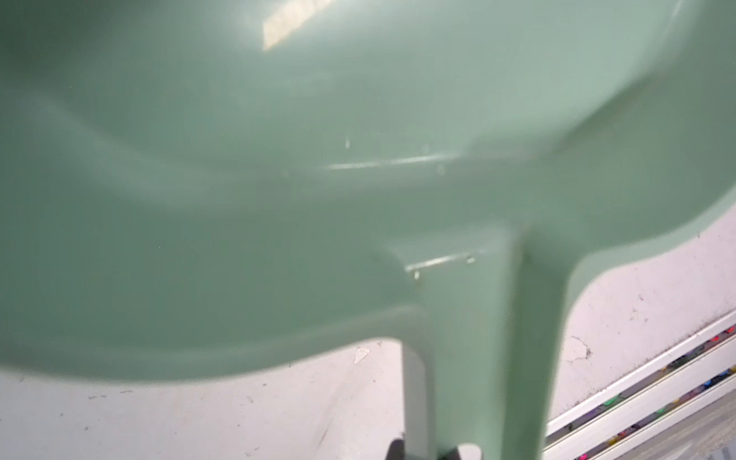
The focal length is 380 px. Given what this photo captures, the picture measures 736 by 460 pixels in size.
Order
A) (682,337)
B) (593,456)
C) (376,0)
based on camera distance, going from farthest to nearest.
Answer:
(593,456) → (682,337) → (376,0)

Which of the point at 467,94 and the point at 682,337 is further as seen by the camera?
the point at 682,337

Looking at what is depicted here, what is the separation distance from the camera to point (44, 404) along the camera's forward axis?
175mm

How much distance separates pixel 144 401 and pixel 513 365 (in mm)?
168

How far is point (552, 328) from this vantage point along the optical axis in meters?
0.060

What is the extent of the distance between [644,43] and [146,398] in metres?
0.211

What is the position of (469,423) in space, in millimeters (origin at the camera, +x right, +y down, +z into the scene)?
(22, 39, 77)

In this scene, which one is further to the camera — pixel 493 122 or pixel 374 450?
pixel 374 450

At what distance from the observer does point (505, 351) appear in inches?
2.78

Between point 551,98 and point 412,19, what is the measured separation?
33 mm

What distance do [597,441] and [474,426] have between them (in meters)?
0.190

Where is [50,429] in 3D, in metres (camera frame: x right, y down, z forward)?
(-0.134, 0.081, 0.180)

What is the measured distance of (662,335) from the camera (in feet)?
0.568

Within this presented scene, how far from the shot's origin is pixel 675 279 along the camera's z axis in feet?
0.531

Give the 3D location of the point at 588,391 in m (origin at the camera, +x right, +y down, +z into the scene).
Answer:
(0.120, 0.082, 0.185)

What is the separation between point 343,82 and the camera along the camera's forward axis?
0.072 m

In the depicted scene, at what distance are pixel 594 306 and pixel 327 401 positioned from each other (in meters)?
0.135

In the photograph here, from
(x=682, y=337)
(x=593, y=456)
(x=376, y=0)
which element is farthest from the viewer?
(x=593, y=456)

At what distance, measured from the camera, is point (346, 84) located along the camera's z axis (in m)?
0.072

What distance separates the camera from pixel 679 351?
0.600 ft

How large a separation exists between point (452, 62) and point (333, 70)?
2.3cm

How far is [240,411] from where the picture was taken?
0.180 metres
